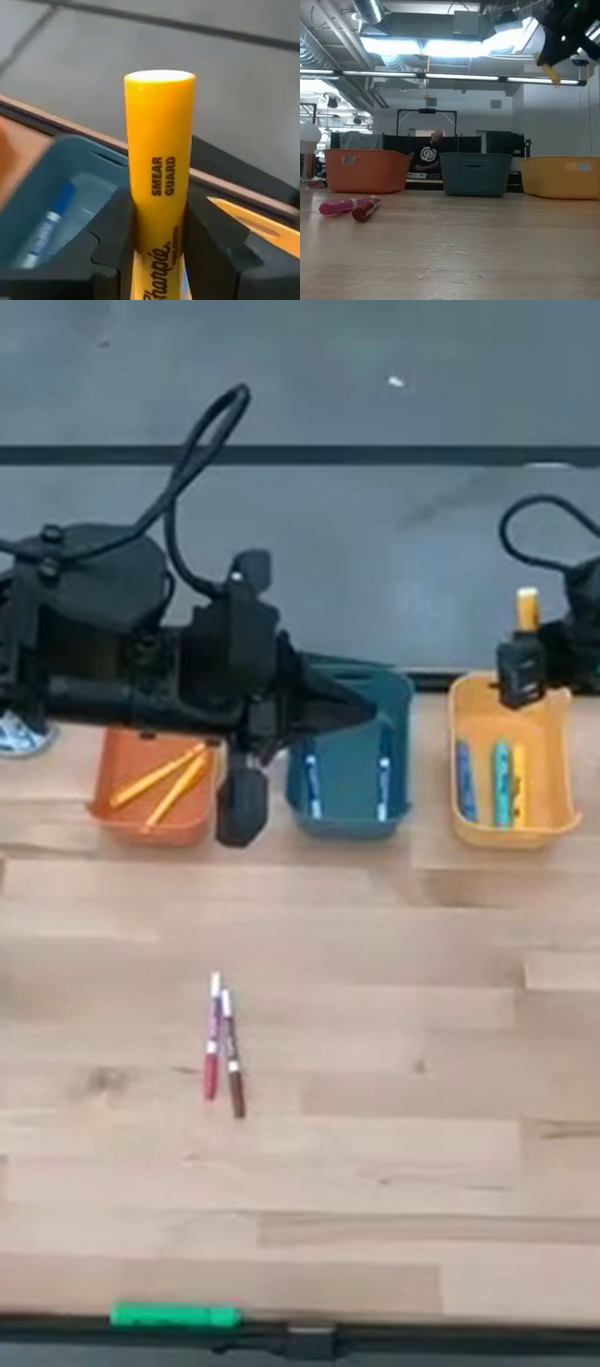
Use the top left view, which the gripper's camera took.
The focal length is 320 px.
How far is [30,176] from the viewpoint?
1.252 feet

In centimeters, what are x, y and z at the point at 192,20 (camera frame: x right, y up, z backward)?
(24.4, 76.1, -191.4)

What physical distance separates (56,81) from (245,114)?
3.432ft

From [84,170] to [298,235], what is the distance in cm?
26.9

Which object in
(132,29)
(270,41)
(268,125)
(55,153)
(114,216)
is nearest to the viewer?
(114,216)

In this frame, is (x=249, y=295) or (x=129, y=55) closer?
(x=249, y=295)

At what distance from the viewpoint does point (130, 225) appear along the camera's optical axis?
0.250 ft

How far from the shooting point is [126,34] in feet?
6.360

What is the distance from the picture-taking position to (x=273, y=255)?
0.065 metres

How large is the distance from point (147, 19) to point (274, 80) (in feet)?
2.850

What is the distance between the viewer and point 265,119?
4.799 feet

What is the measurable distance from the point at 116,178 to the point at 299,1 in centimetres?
189.5

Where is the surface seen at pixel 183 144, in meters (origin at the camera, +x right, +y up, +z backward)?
(0.009, 0.001, -0.086)

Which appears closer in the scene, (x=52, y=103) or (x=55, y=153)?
(x=55, y=153)

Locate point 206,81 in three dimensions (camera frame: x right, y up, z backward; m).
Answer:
(0.277, 0.340, -1.638)

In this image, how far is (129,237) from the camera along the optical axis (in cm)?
7.2

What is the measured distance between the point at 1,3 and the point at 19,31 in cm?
44.6

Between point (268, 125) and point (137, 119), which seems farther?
point (268, 125)

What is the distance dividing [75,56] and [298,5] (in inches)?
50.72

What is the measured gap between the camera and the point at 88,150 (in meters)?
0.402

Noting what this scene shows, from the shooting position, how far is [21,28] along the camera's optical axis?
214.0 centimetres

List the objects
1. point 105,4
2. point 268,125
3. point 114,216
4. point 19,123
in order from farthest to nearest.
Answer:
point 105,4 → point 268,125 → point 19,123 → point 114,216

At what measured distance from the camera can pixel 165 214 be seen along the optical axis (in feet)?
0.296
